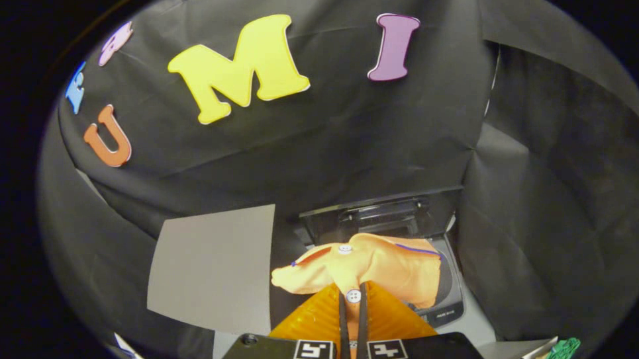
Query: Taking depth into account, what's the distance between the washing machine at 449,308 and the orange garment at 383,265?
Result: 46.0cm.
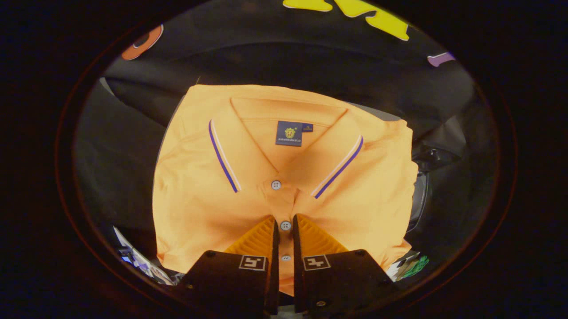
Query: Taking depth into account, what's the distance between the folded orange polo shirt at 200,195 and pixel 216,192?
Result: 2.1cm.
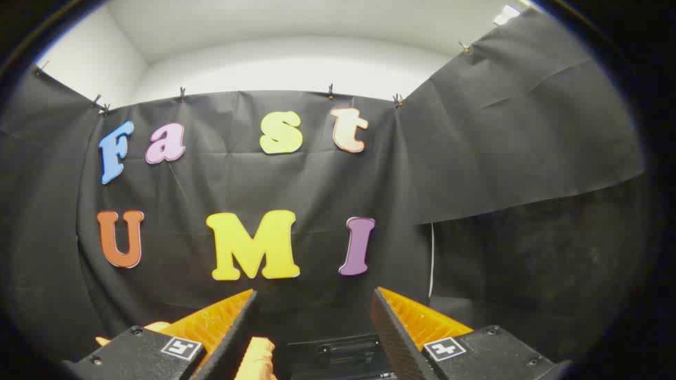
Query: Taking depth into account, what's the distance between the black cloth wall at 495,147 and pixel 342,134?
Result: 71.3cm.
